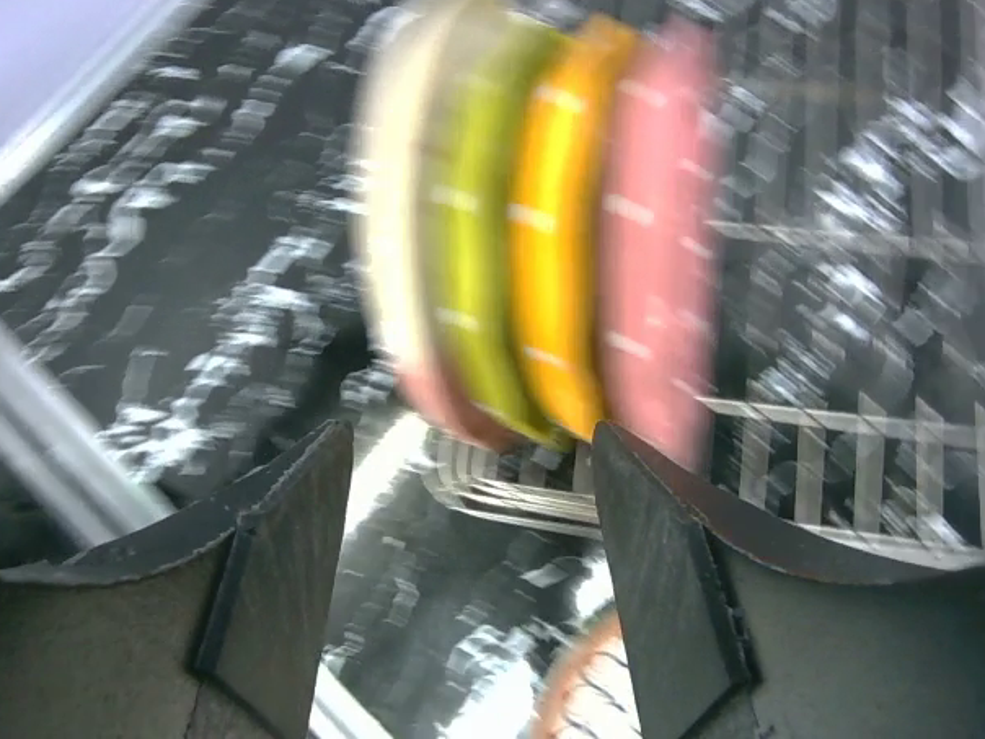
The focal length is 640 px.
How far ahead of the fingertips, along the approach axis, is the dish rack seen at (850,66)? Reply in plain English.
The forward distance from the fingertips along the gripper's axis to the dish rack is 34.4 centimeters.

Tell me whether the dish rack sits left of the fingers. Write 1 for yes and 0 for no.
0

